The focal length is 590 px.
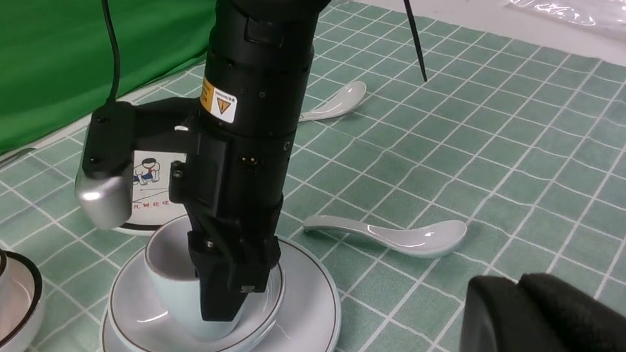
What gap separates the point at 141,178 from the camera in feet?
1.976

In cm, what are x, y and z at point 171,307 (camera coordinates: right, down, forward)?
(-9.5, 8.9, 39.2)

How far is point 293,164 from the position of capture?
24.75 inches

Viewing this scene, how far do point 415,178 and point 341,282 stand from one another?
0.535 feet

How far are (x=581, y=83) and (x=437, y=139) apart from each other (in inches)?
9.10

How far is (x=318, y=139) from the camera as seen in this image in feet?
2.185

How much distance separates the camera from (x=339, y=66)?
808mm

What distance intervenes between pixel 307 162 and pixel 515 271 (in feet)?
0.780

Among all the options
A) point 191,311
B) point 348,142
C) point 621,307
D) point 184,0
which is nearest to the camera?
point 191,311

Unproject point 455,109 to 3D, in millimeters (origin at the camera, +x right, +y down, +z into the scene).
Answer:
(171, -80, 714)

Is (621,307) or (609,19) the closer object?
(621,307)

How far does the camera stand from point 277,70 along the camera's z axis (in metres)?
0.310

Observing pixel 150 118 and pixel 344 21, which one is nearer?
pixel 150 118

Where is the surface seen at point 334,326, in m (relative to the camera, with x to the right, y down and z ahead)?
(0.015, 0.111, 0.434)

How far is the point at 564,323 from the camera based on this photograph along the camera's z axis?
3.83 inches

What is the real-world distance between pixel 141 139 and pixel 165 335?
16.3 cm

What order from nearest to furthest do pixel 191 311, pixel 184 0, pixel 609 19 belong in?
pixel 191 311 → pixel 184 0 → pixel 609 19

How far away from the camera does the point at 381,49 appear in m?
0.849

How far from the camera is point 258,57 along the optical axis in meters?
0.304

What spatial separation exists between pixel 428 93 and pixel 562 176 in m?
0.204

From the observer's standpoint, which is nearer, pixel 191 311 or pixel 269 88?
pixel 269 88

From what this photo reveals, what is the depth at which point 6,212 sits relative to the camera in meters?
0.568

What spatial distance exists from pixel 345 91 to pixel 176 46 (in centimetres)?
26.5
